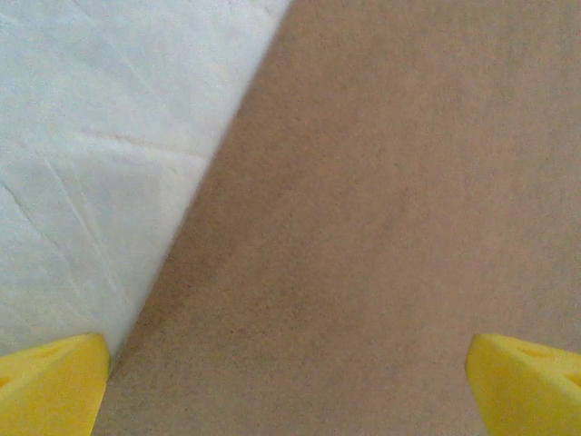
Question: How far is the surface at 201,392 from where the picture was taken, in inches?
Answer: 4.2

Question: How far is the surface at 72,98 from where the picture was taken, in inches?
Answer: 3.4

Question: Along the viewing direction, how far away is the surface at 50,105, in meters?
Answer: 0.084

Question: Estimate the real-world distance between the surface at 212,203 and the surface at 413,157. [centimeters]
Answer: 7.9

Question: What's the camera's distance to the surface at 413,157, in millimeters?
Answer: 135

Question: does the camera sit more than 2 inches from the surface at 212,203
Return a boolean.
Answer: True

